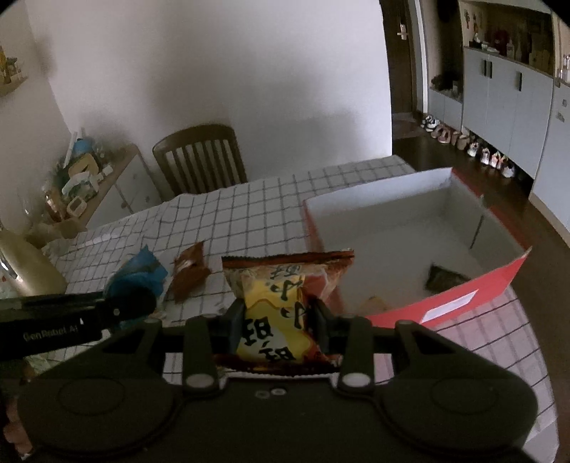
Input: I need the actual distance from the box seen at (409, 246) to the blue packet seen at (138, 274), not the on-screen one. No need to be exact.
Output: 41cm
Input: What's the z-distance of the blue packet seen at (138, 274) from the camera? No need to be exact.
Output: 16cm
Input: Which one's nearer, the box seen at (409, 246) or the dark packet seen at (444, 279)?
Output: the dark packet
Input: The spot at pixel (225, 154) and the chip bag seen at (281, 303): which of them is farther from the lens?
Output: the spot at pixel (225, 154)
